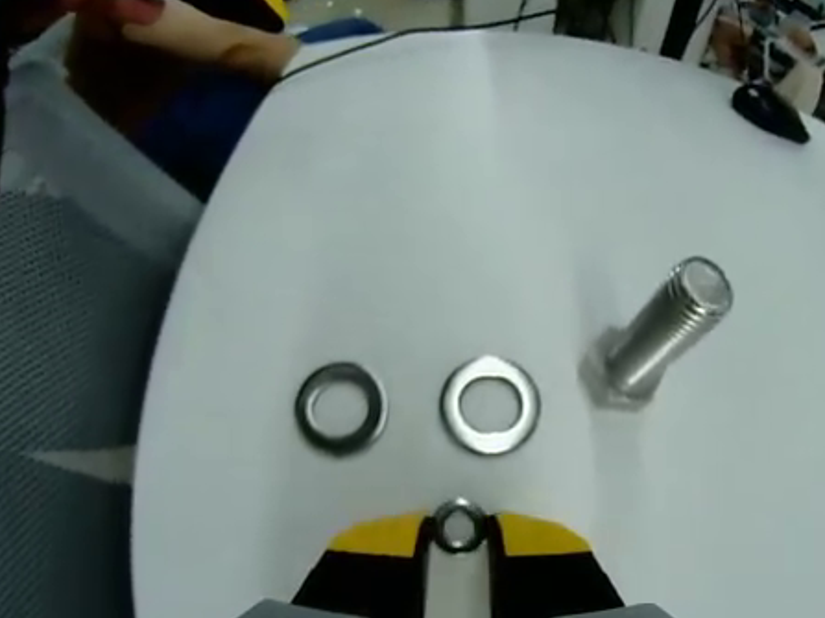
narrower than 7 centimetres, the inner washer at [490, 366]?
A) Yes
B) No
=> A)
camera to the inner washer at [490, 366] distance pls
A) 42.2 centimetres
B) 14.5 centimetres
C) 24.7 centimetres
D) 72.1 centimetres
=> B)
